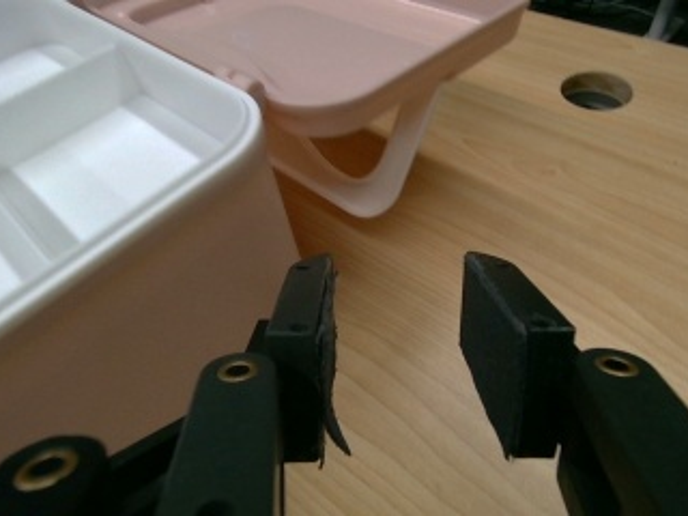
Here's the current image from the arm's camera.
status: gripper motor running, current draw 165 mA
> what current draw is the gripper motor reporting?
the gripper motor is drawing 165 mA.
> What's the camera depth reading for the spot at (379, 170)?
approximately 23.1 centimetres
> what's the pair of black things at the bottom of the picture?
gripper fingers
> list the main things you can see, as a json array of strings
["pink box with white compartment tray", "pink lid", "wooden table", "round hole in table", "black gripper fingers"]
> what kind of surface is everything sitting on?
a light wood-grain tabletop
